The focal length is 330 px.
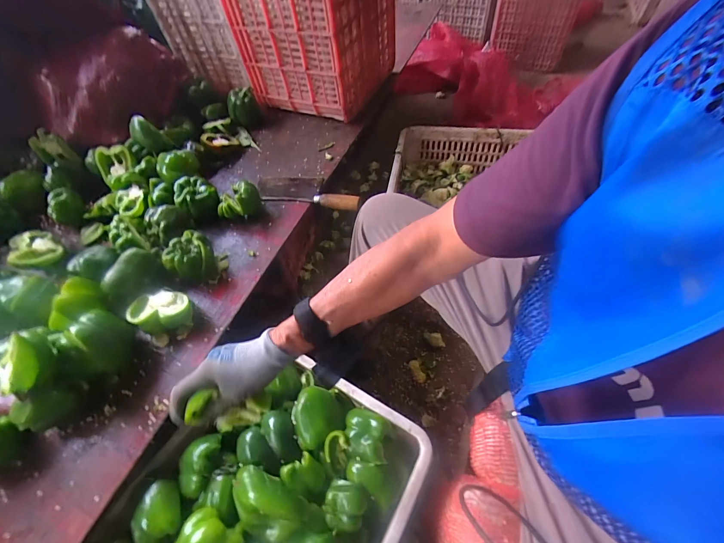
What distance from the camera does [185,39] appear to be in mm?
1018

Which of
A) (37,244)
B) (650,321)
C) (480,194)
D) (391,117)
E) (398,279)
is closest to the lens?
(650,321)

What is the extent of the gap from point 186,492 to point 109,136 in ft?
2.911

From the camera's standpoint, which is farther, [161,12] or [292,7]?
[161,12]

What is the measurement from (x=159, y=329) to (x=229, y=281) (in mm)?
143

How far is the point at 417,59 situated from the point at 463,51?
0.265m

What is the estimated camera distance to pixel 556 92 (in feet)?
4.749

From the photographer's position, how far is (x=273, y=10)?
864 mm

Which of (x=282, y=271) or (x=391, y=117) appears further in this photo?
(x=391, y=117)

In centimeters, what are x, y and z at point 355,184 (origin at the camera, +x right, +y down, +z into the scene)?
(-2.4, -33.0, 124.1)

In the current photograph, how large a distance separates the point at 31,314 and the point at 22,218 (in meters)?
0.373

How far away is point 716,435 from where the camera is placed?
158 mm

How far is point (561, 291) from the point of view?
28.5cm

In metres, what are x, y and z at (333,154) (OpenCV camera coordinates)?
(-0.072, -0.298, 0.837)

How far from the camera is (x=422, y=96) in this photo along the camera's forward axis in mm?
1428

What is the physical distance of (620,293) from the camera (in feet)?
0.741

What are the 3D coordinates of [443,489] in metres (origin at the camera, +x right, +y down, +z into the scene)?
(0.173, 0.467, 0.699)

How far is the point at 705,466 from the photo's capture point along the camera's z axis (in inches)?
6.51

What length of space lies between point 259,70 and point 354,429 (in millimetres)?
953

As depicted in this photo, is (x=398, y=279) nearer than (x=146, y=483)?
Yes

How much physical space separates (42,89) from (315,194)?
0.776m

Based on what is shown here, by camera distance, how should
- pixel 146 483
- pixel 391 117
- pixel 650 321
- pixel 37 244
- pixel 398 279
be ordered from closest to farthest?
pixel 650 321
pixel 398 279
pixel 146 483
pixel 37 244
pixel 391 117

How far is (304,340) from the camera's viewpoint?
39.2 cm
